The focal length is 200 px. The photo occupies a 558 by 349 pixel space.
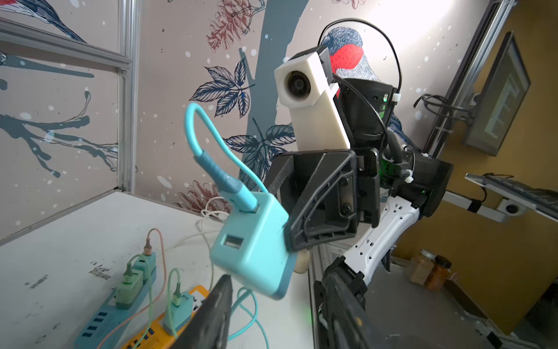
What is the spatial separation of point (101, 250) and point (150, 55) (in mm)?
554

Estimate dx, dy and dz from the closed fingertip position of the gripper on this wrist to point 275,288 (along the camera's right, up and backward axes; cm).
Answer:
(-0.1, -0.4, -0.2)

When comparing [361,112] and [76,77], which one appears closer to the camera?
[361,112]

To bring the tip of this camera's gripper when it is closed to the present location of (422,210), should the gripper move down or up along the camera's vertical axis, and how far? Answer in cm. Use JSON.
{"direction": "down", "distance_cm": 3.0}

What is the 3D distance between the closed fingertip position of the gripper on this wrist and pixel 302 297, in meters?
0.491

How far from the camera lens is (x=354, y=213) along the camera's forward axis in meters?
0.154

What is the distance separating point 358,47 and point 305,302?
670 mm

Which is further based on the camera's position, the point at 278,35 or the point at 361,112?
the point at 278,35

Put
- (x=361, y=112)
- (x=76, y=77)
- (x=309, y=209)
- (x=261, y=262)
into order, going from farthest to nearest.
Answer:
(x=76, y=77), (x=361, y=112), (x=309, y=209), (x=261, y=262)

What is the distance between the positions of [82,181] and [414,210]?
92.8 cm

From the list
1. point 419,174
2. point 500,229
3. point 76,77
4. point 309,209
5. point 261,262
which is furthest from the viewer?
point 500,229

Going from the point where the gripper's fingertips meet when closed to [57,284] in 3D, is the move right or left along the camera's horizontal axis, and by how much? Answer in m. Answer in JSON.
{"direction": "left", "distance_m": 0.433}

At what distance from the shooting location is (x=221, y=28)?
587 millimetres

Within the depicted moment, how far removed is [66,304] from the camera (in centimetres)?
36.0

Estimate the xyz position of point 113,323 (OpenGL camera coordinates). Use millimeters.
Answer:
(-275, -240, -327)

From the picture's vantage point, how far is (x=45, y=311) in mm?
342

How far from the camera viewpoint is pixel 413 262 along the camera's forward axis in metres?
0.676

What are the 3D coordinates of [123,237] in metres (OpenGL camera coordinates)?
(-0.419, -0.169, -0.530)

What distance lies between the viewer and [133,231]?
55.5 centimetres

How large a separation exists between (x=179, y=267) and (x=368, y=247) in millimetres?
454

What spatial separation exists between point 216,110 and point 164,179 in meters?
0.335

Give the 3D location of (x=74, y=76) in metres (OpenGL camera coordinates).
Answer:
(-0.542, 0.237, -0.522)

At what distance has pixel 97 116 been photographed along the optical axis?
0.609m

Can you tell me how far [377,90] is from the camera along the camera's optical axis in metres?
0.210

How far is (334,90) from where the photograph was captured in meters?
0.166

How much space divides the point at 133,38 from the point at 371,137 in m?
0.772

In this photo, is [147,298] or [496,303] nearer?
[147,298]
